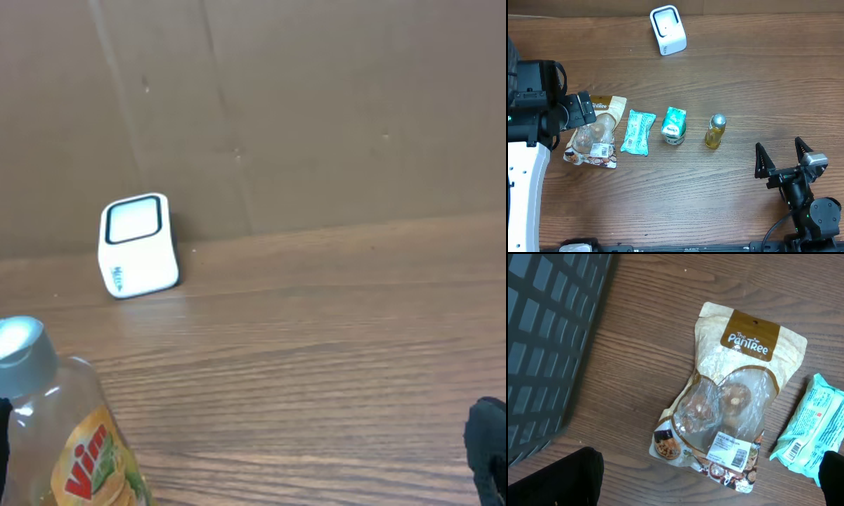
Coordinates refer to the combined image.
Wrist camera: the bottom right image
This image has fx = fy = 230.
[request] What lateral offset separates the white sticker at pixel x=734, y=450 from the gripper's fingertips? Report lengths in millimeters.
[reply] right 32 mm
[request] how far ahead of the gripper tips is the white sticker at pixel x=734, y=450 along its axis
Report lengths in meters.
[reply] 0.142 m
